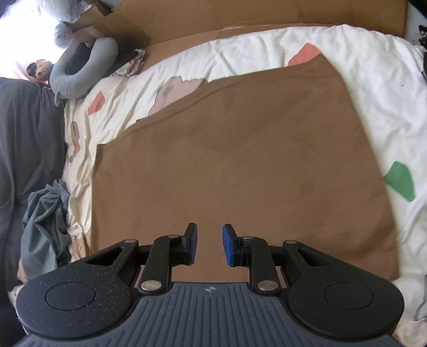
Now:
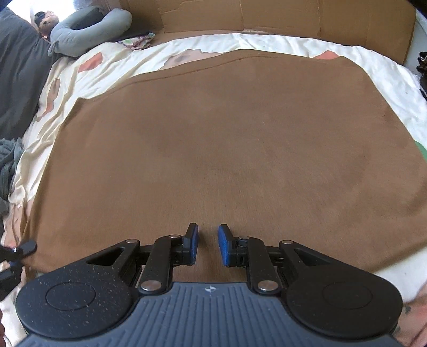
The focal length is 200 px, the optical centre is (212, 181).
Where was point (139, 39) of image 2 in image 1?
[131, 63]
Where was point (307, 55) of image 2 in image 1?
[282, 60]
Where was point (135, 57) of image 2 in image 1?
[132, 91]
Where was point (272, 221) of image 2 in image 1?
hidden
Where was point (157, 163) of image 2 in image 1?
[163, 212]
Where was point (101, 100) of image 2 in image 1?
[115, 148]
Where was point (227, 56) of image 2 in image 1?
[199, 92]
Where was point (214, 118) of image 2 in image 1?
[194, 170]
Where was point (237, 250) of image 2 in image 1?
on the gripper
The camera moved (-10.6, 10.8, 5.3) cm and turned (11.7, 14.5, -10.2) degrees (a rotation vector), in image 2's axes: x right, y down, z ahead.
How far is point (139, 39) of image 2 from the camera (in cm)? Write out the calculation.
In image 1: (131, 63)
Lens distortion: too large to triangulate
Depth by eye: about 46.2 cm
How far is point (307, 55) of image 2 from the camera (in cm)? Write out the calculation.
In image 1: (282, 60)
Lens distortion: too large to triangulate
Depth by eye: about 28.5 cm
